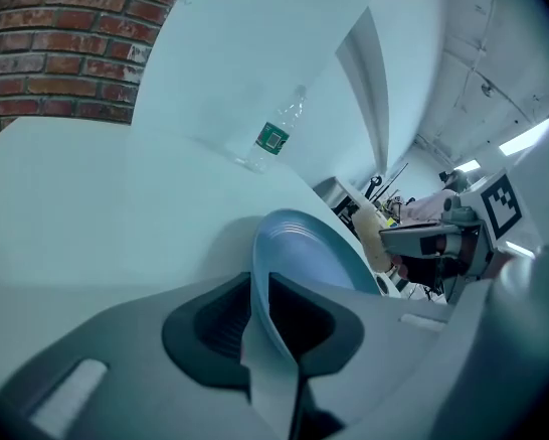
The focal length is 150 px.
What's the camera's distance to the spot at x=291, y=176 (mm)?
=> 518 millimetres
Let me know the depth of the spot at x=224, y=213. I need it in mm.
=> 208 millimetres
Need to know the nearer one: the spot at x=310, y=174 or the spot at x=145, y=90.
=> the spot at x=145, y=90
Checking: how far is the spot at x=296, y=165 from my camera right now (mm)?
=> 1003 millimetres
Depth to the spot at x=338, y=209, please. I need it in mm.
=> 1594 millimetres
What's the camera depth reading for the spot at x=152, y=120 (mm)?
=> 211 millimetres
